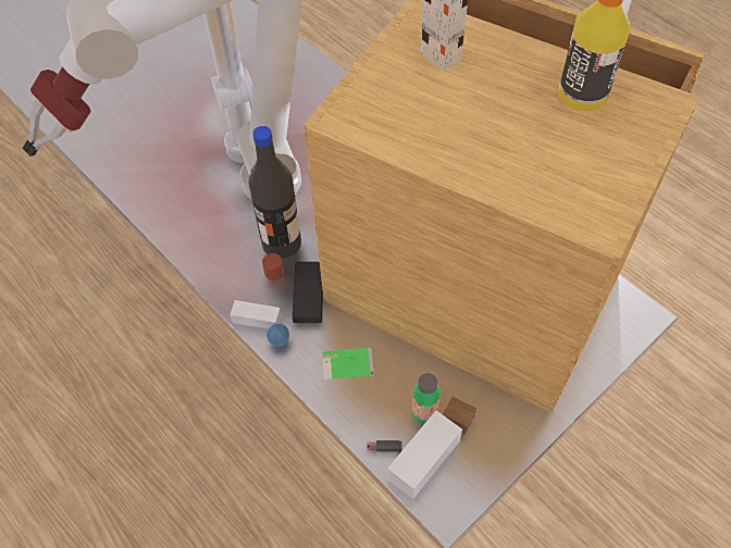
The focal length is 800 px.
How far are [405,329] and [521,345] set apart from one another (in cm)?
23.4

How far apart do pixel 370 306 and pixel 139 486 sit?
2.896 ft

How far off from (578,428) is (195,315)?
103.4cm

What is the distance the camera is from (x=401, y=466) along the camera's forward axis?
1.23m

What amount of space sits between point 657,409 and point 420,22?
4.091 feet

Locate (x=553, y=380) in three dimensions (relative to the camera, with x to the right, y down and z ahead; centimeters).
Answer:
(29.1, 16.4, 124.4)

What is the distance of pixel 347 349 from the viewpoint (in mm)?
1400

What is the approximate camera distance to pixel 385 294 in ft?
4.32

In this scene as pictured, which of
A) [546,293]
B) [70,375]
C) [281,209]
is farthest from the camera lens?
[70,375]

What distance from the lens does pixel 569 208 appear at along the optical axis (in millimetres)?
997

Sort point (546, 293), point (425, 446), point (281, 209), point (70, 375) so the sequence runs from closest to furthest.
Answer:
point (546, 293)
point (425, 446)
point (281, 209)
point (70, 375)

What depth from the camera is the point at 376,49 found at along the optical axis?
45.69 inches

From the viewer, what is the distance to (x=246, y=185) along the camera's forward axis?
5.128 feet

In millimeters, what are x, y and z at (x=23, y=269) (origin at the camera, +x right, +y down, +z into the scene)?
(-964, -14, 2253)

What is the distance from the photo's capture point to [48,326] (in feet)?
7.05

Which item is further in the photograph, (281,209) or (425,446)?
(281,209)

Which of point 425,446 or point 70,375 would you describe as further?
point 70,375

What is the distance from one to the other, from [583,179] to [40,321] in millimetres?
1639

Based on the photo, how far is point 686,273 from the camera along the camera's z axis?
2209 millimetres

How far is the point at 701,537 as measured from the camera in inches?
71.62

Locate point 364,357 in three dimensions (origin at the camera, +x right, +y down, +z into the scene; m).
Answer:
(-0.001, 0.144, 1.391)

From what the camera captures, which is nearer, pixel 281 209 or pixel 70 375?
pixel 281 209

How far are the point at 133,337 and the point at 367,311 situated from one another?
37.85 inches
